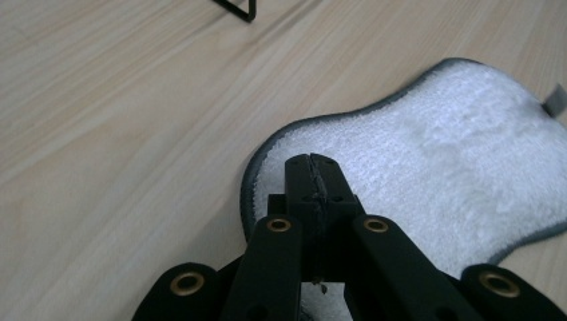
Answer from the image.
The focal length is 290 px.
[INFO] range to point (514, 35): 19.6 cm
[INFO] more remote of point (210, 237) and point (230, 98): Point (230, 98)
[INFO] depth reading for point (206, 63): 15.5 cm
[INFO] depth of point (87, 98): 13.9 cm
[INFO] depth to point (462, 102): 16.0 cm
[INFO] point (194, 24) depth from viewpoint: 16.5 cm
